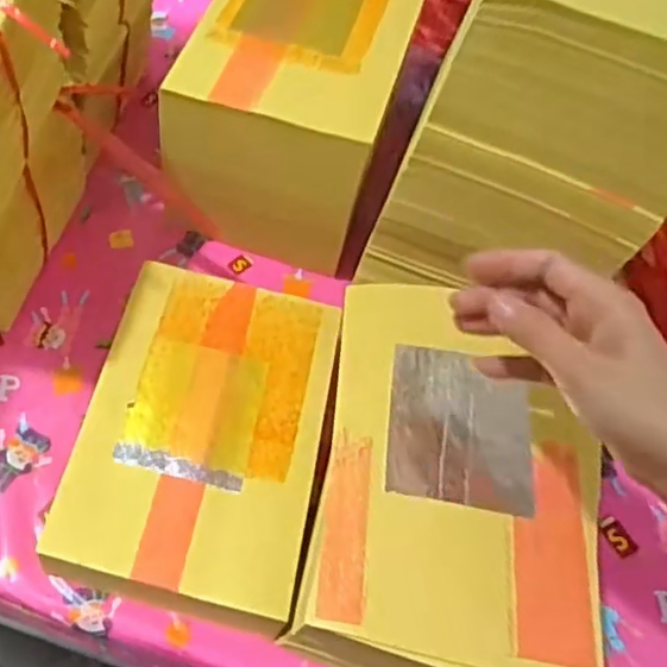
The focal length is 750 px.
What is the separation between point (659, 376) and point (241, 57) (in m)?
0.37

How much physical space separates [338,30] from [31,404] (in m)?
0.38

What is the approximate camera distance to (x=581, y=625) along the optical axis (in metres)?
0.45

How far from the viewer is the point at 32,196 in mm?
528

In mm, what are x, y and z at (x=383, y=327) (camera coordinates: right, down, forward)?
(30, -5, 520)

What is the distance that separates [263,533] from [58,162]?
32.8 centimetres

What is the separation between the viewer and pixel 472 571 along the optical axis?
0.45m

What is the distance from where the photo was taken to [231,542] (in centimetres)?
48.0

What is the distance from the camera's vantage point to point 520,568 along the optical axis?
45.8 centimetres

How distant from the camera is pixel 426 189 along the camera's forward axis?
545 mm

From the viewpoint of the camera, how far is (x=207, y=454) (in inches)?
19.79

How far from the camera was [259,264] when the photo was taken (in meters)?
0.66

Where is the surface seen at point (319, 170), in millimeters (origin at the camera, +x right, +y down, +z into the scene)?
(-13, -120, 550)

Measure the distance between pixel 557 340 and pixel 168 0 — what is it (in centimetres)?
62.9

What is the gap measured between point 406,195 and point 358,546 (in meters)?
0.25

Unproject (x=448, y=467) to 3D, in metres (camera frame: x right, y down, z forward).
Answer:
(0.067, 0.082, 0.483)

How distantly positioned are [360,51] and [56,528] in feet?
1.33

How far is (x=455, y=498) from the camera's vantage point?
475mm
